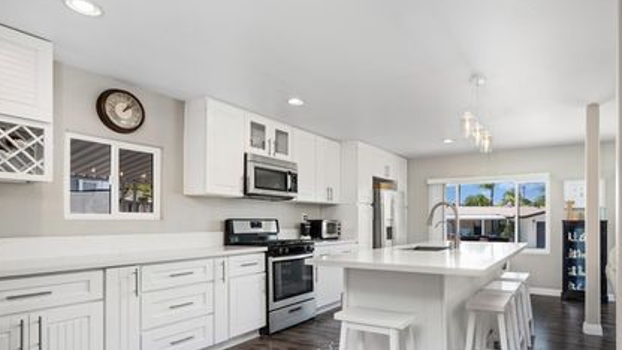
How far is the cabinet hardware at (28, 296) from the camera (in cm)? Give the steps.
Edges: (5, 298), (52, 292)
Real span ≈ 27.0 cm
Span in the image = √((52 - 5)² + (298 - 292)²) = 47 px
Focal length ≈ 350 px
Distance = focal length · real span / span in the image = 350 · 27.0 / 47 = 201.1 cm
